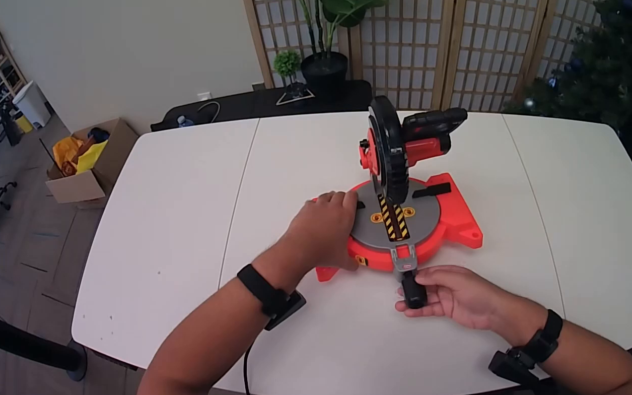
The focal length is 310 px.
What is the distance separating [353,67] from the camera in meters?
1.25

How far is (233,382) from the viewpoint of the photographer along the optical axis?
385mm

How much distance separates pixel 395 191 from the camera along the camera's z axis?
35.0 centimetres

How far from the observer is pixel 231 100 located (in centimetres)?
133.9

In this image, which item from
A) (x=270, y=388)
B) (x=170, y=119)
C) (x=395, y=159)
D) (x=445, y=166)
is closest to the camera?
(x=395, y=159)

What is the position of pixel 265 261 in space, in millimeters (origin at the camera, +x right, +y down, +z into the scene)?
(-60, 75, 358)

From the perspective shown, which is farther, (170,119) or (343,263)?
(170,119)

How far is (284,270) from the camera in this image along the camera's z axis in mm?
353

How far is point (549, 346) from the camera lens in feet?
0.83

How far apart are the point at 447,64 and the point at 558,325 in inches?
46.17

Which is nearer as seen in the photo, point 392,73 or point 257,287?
point 257,287

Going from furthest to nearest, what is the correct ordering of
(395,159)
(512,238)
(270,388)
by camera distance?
(512,238)
(270,388)
(395,159)

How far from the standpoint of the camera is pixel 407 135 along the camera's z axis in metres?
0.33

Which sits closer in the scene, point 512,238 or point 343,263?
point 343,263

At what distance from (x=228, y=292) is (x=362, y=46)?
1133 millimetres

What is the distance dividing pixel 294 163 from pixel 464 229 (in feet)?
1.36

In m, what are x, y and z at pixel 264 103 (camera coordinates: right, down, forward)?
(-0.229, -0.399, 1.273)

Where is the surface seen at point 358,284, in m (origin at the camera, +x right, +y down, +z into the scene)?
(0.067, 0.141, 0.484)

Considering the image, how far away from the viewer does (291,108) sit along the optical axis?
124.4 cm

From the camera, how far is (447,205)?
0.45 m

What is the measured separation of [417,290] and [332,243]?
0.413 feet

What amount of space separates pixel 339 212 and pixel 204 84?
1.32 meters

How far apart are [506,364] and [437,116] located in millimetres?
311
